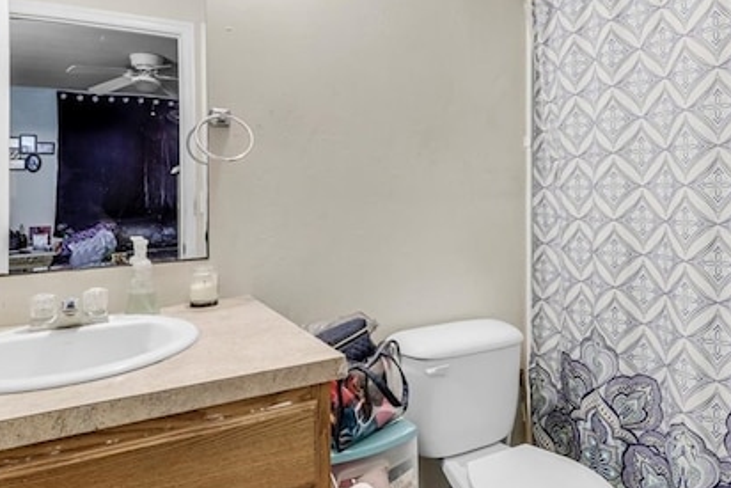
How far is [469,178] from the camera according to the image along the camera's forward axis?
1.97 m

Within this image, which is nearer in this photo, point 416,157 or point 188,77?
point 188,77

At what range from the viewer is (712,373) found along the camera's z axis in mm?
1525

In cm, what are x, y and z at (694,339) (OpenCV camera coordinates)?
(95, 27, 156)

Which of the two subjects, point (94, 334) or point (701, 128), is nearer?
point (94, 334)

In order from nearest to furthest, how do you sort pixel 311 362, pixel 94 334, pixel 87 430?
pixel 87 430 → pixel 311 362 → pixel 94 334

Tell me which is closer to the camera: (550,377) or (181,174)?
(181,174)

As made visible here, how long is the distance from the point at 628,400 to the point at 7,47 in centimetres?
201

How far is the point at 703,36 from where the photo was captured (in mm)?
1489

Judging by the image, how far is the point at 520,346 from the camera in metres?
1.91

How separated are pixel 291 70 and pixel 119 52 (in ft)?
1.54

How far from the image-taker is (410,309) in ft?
6.18

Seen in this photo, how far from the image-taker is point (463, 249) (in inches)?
77.8

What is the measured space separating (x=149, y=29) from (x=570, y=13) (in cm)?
139

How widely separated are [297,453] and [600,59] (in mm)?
1550

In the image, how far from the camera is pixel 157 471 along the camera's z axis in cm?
92

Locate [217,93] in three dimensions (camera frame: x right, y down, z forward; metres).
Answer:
(-0.42, -0.43, 1.52)

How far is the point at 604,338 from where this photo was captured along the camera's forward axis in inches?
72.1

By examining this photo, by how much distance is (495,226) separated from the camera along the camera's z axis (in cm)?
204

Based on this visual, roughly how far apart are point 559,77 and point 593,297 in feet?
2.60

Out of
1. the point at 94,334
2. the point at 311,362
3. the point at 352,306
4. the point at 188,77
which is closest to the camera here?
the point at 311,362

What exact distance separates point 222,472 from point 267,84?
1067mm

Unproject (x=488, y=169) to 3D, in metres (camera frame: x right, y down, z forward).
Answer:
(0.46, -0.28, 2.01)
